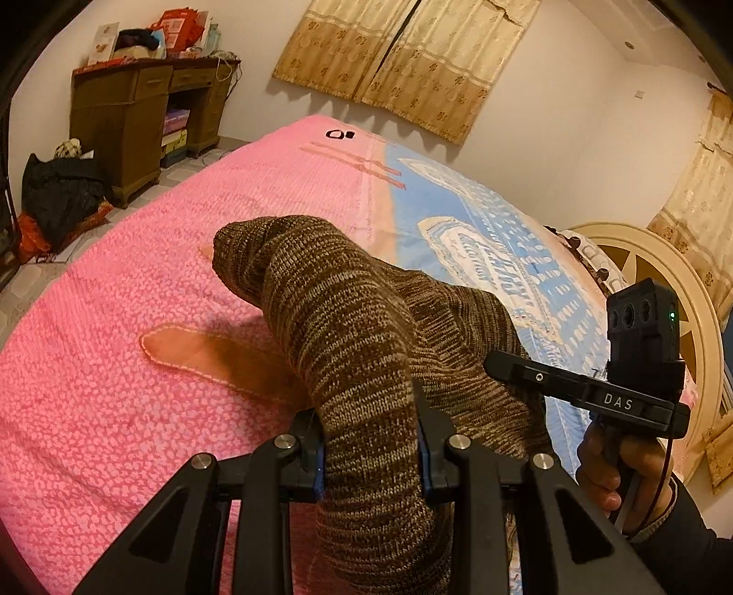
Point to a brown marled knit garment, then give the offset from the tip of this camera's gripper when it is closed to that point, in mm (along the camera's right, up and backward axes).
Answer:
(348, 320), offset (-7, 33, 31)

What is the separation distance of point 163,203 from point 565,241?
1737 millimetres

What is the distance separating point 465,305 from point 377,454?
157 millimetres

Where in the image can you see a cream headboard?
[664, 274]

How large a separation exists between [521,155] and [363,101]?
4.330 ft

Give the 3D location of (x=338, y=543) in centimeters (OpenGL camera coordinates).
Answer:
(-1.1, -8.0, -7.4)

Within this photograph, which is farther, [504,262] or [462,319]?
[504,262]

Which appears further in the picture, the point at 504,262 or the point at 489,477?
the point at 504,262

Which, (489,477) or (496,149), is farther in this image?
(496,149)

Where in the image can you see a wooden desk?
[137,105]

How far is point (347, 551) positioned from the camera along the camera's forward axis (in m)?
0.072

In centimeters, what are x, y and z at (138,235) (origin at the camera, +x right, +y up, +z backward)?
(-24.3, 8.4, -21.3)

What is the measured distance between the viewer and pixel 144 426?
0.401 feet

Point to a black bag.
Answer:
[60, 192]

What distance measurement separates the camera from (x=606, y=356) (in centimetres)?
53.2

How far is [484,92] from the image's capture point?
1444 mm

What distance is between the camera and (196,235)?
0.809ft

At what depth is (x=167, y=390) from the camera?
146 millimetres

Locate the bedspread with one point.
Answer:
(114, 366)

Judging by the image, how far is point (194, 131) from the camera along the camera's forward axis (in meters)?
1.354

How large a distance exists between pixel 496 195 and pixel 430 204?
91.0 cm

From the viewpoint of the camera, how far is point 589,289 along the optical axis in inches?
35.80
